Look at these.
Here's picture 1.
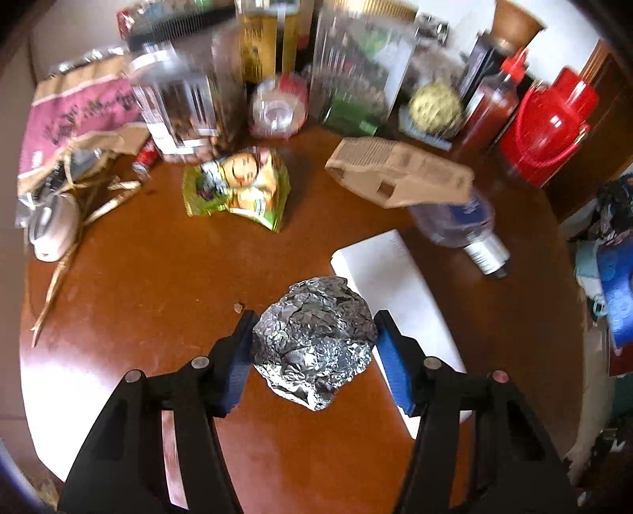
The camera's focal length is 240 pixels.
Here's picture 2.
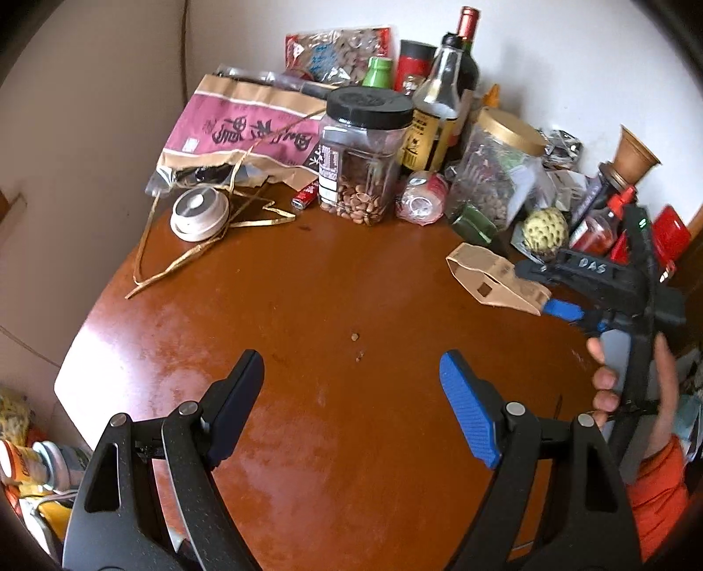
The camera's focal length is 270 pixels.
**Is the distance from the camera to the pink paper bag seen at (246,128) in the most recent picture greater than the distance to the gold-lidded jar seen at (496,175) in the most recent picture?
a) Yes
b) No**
a

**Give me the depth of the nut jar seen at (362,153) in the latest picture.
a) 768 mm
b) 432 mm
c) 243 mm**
c

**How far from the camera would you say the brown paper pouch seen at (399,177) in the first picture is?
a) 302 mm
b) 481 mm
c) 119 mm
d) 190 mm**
d

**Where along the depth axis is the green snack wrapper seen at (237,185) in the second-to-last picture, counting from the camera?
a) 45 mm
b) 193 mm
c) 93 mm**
b

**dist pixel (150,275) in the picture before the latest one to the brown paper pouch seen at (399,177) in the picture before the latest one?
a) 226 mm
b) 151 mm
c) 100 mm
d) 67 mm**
a

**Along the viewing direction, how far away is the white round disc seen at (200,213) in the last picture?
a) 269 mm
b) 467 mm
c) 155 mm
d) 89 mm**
a

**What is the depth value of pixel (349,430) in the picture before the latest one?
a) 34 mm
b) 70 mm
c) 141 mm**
c

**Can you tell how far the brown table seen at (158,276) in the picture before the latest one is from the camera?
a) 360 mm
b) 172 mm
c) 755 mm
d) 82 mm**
b

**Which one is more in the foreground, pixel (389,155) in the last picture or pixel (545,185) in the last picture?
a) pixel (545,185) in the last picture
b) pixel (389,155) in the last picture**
b

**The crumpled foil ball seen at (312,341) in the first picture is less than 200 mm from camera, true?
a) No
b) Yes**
b

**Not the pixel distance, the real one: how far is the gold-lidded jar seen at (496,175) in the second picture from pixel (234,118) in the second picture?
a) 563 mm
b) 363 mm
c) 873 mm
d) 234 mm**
b

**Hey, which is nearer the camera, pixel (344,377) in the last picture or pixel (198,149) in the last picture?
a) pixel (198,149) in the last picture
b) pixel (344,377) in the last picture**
b

